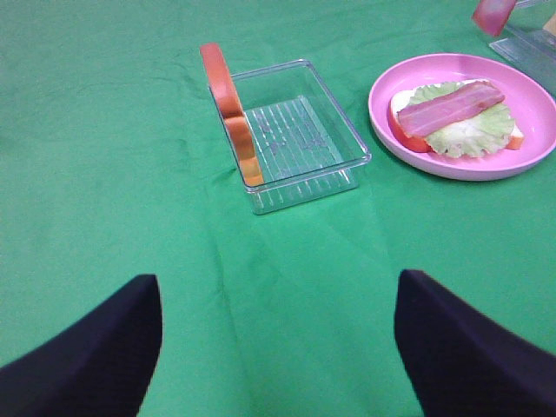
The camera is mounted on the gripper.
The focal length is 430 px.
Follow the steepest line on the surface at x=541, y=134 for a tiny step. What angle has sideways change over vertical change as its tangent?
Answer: approx. 51 deg
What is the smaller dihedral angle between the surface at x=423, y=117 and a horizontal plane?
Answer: approx. 16 deg
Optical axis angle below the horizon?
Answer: approx. 52 deg
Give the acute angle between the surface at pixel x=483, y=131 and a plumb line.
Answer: approx. 75 deg
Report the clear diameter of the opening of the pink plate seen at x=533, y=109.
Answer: approx. 18.8 cm
